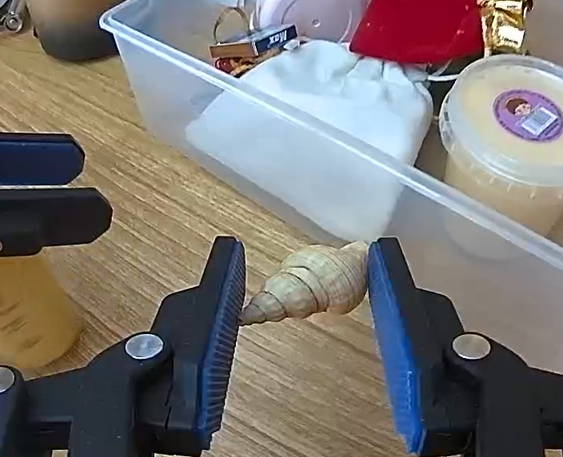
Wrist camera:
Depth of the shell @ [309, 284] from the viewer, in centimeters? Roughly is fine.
12 cm

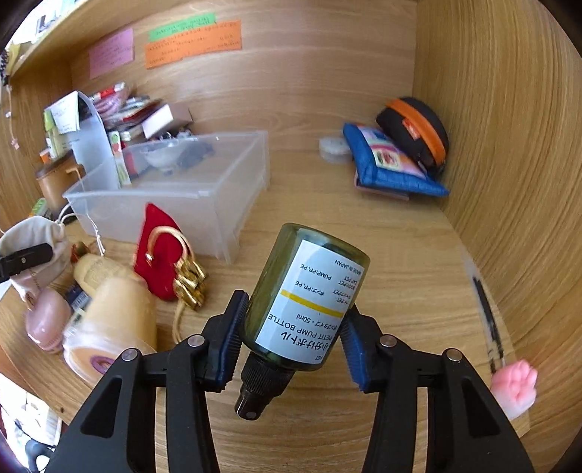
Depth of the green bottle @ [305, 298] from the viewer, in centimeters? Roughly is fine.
8 cm

